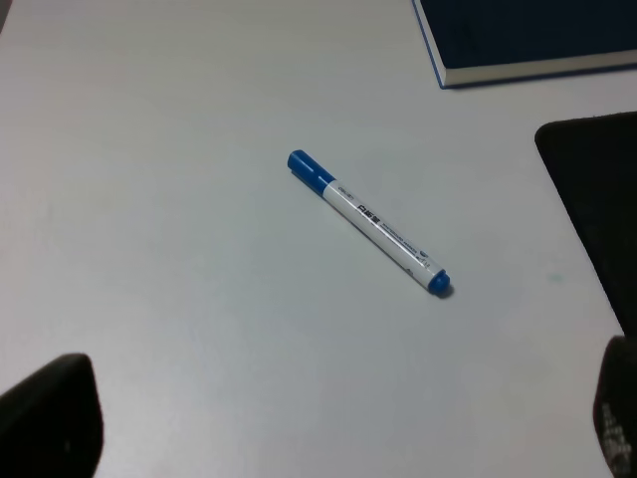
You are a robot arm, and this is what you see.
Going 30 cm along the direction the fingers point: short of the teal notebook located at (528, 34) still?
Yes.
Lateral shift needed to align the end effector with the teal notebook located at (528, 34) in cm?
Roughly 16 cm right for the teal notebook located at (528, 34).
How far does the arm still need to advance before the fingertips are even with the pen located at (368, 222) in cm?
It's 26 cm.
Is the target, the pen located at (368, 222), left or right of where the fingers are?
Confirmed: right.
